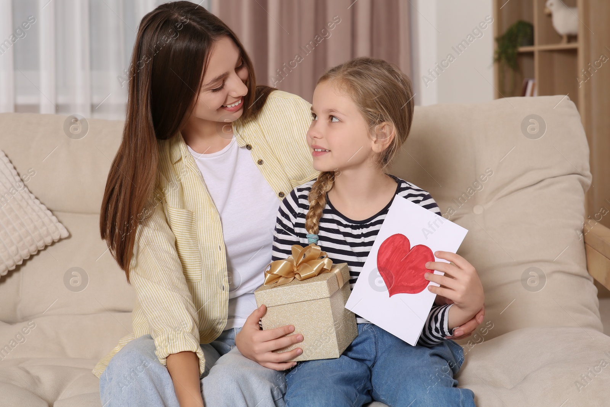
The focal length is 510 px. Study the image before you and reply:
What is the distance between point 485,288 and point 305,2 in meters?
2.02

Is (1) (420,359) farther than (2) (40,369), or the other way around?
(2) (40,369)

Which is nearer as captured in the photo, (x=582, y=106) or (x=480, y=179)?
(x=480, y=179)

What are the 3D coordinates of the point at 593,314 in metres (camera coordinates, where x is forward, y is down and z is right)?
(1.24, 0.27, 0.71)

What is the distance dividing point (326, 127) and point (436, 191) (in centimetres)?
48

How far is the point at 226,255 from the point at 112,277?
463mm

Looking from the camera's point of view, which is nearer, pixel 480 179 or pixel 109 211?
pixel 109 211

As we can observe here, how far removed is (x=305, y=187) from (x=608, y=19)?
6.72ft

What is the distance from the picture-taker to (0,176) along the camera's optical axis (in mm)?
1410

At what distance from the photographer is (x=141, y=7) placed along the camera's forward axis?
8.73 feet

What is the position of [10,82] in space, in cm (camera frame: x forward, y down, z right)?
(249, -59, -145)

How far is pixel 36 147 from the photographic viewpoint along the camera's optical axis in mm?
1475

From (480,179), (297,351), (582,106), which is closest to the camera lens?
(297,351)

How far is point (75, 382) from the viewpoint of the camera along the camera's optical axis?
1118 millimetres

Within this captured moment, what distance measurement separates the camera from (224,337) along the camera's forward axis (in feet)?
3.83

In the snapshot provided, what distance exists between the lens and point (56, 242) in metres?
1.45

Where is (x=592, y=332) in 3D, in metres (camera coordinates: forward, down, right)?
(1.07, 0.27, 0.61)

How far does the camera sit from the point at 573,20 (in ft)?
8.32

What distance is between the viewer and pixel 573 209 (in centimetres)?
131

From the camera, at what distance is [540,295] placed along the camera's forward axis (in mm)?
1247

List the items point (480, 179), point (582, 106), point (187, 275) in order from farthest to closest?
point (582, 106) → point (480, 179) → point (187, 275)

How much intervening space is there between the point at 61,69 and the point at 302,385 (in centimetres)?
232

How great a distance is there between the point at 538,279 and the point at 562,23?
1.82 metres
